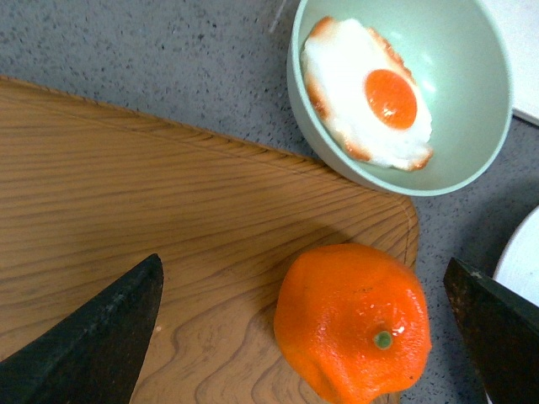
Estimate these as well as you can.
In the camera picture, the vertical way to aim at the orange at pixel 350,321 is down.
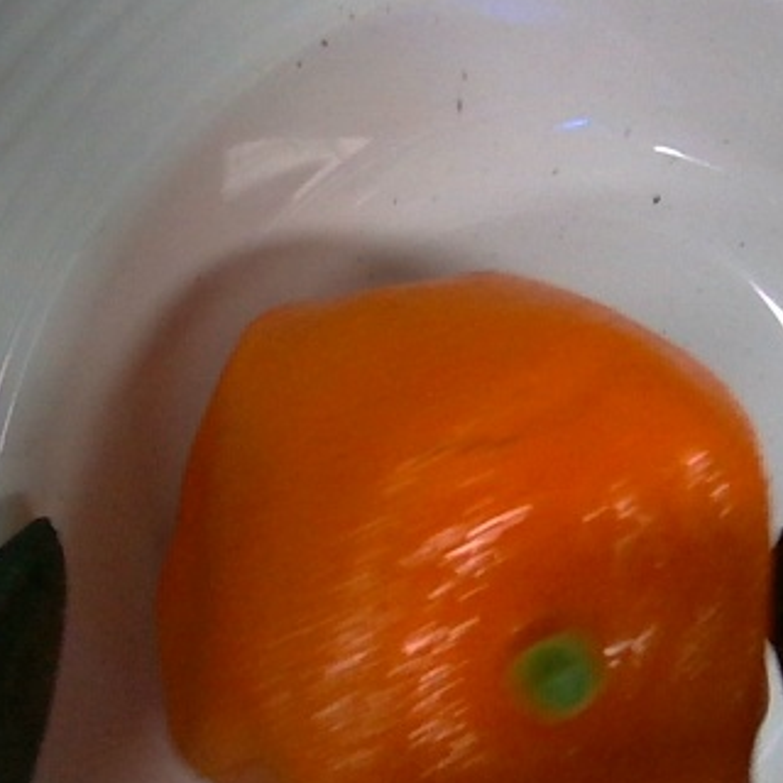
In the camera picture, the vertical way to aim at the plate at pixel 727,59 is up.
